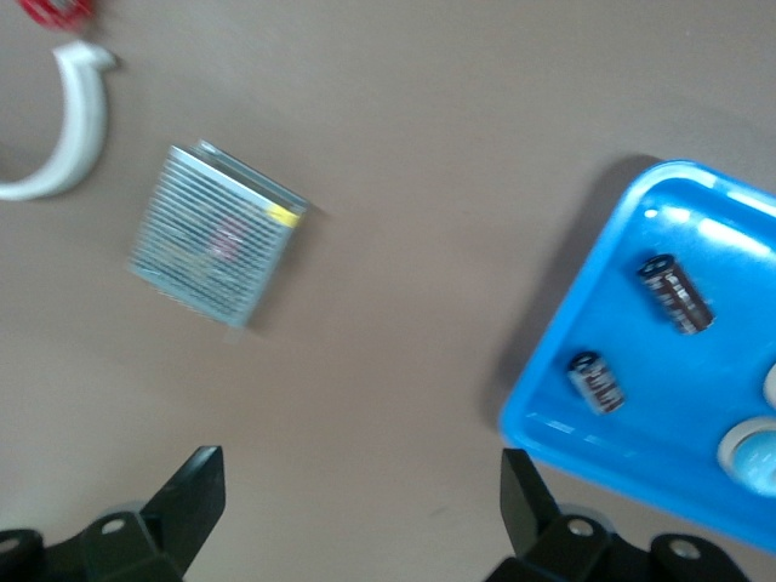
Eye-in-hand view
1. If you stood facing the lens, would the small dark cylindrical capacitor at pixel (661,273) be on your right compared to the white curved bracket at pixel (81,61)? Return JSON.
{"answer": "no"}
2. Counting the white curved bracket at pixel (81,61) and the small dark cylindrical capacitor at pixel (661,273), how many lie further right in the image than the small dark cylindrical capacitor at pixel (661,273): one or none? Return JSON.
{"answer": "none"}
